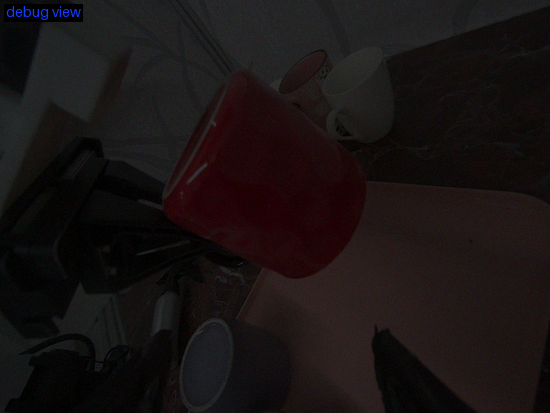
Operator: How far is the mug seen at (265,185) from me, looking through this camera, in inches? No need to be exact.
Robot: 4 in
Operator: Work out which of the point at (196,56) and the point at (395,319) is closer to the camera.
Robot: the point at (395,319)
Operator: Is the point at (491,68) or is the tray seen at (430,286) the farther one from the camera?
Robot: the point at (491,68)
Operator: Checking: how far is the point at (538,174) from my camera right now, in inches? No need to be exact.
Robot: 9 in
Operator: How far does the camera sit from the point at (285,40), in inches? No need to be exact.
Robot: 23 in
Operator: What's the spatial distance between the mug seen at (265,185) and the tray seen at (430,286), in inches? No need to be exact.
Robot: 8 in
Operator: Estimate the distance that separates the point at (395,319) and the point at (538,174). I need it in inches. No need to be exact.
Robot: 7 in
